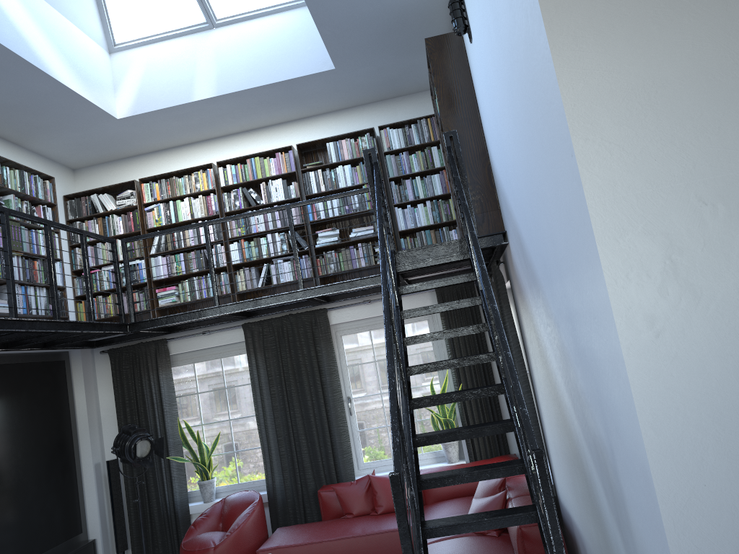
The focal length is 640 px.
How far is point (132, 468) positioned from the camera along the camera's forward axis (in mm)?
6777

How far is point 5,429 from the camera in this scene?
18.8 feet

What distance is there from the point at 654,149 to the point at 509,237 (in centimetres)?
248

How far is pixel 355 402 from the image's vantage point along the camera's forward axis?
6823 millimetres

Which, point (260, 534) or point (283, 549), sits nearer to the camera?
point (283, 549)

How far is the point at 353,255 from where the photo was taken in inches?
261

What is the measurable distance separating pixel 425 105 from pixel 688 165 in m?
5.13

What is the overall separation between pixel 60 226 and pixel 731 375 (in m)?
5.05

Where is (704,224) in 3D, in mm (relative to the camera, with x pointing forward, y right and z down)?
(2040, 1069, -85)

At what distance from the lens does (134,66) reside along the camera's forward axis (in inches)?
251

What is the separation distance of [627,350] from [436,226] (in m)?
4.69

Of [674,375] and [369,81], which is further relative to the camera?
[369,81]

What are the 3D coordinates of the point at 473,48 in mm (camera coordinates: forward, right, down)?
(4416, 720, -1400)

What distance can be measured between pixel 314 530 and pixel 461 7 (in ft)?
14.9

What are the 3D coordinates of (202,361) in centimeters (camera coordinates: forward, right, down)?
(709, -185, 122)

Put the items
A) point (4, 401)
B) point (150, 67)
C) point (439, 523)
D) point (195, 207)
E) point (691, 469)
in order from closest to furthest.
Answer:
point (691, 469), point (439, 523), point (4, 401), point (150, 67), point (195, 207)

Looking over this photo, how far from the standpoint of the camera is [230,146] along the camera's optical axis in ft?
23.8

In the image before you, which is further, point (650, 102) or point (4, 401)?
point (4, 401)

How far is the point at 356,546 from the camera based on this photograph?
5439 millimetres

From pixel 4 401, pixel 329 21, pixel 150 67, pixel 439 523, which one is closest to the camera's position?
pixel 439 523

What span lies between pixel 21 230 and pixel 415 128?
3.92 m

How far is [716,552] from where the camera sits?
1911 millimetres

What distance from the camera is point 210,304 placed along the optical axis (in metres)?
7.02
